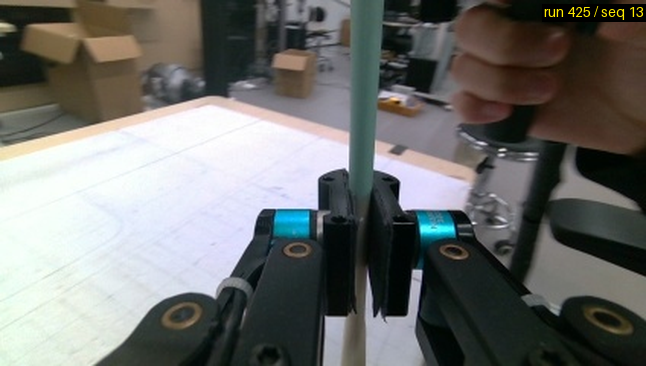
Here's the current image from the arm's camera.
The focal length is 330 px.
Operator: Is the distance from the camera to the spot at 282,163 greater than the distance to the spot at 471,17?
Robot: Yes
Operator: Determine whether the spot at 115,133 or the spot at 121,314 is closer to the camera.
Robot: The spot at 121,314
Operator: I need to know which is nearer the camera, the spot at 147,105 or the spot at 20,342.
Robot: The spot at 20,342
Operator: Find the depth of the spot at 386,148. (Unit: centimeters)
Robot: 58.9cm
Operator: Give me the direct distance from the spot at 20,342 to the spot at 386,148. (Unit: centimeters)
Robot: 51.3cm
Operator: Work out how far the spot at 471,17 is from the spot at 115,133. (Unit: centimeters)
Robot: 51.2cm
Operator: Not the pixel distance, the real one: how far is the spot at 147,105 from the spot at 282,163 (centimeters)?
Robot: 218.1cm
